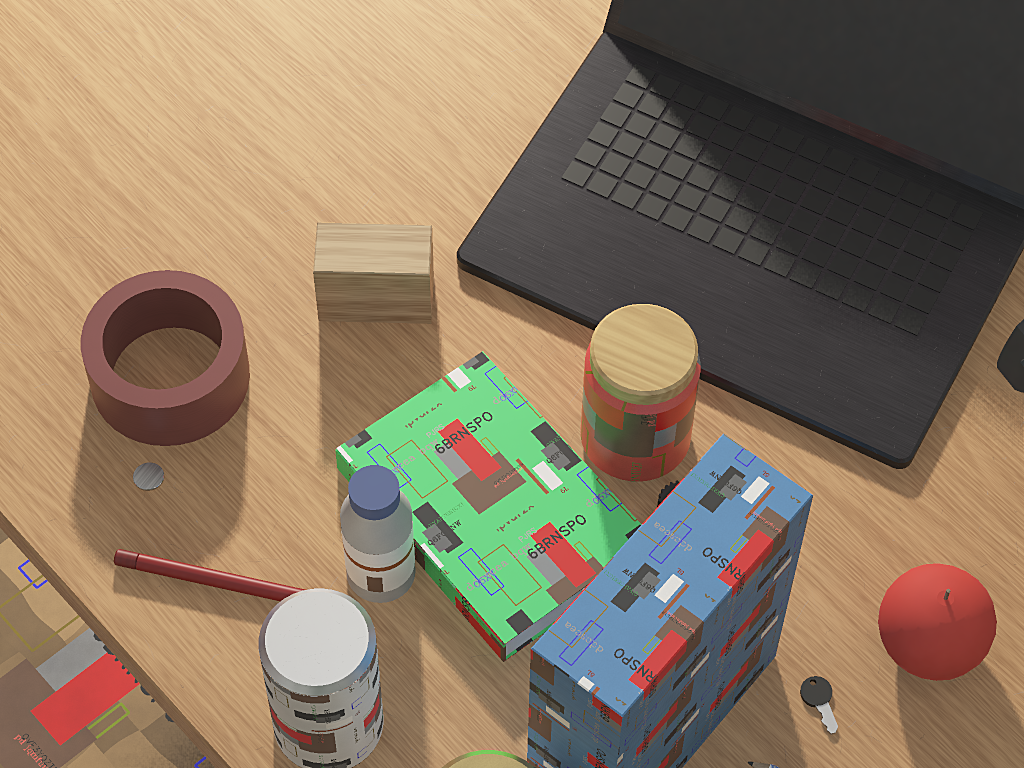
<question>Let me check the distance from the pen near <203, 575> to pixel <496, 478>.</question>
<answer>Approximately 0.19 meters</answer>
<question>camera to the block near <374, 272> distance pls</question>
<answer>Approximately 1.60 meters</answer>
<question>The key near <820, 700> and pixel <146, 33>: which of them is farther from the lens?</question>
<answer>Pixel <146, 33></answer>
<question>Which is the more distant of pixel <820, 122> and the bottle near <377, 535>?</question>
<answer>Pixel <820, 122></answer>
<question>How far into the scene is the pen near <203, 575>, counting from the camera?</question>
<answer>Approximately 1.54 meters</answer>
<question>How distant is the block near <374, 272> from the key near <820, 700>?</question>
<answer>Approximately 0.39 meters</answer>
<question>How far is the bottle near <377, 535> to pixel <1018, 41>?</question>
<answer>Approximately 0.54 meters</answer>
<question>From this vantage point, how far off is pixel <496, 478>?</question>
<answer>Approximately 1.56 meters</answer>
